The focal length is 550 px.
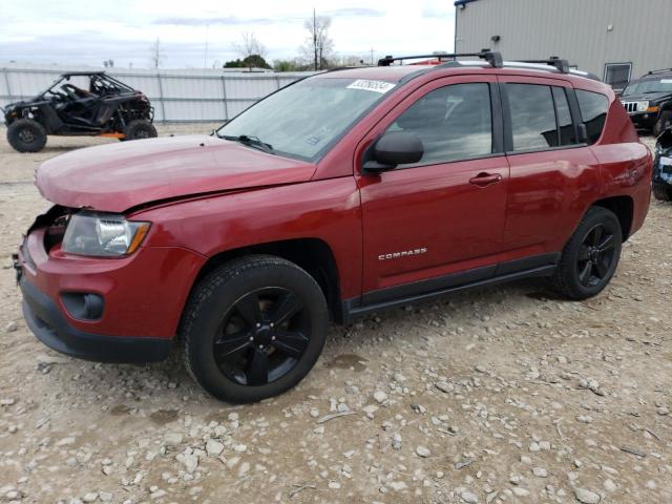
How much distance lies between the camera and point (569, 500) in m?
2.28

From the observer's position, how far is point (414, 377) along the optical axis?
3.16 metres

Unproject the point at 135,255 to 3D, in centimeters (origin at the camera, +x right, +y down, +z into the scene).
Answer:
(-86, 2, 235)

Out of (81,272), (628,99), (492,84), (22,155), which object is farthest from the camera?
(628,99)

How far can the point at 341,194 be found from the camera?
2.80 metres

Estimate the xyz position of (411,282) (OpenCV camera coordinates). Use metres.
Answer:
(0.44, 0.18, 3.22)

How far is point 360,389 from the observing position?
303cm

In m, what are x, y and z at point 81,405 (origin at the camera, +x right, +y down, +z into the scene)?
(-1.31, 0.79, 2.81)

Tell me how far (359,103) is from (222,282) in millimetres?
1333

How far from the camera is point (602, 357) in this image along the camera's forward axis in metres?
3.43

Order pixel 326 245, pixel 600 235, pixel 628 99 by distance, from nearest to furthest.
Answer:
1. pixel 326 245
2. pixel 600 235
3. pixel 628 99

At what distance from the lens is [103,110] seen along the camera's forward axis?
13.1 meters

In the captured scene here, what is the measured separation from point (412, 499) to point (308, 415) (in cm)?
72

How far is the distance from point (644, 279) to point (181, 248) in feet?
13.5

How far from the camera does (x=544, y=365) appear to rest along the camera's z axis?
10.9 feet

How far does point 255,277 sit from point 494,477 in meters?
1.39

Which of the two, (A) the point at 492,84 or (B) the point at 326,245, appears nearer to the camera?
(B) the point at 326,245

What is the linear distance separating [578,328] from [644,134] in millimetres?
13132

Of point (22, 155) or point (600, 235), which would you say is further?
point (22, 155)

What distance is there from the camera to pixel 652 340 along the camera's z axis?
3.66 meters

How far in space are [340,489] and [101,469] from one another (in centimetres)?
104

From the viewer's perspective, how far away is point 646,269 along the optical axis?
5043mm
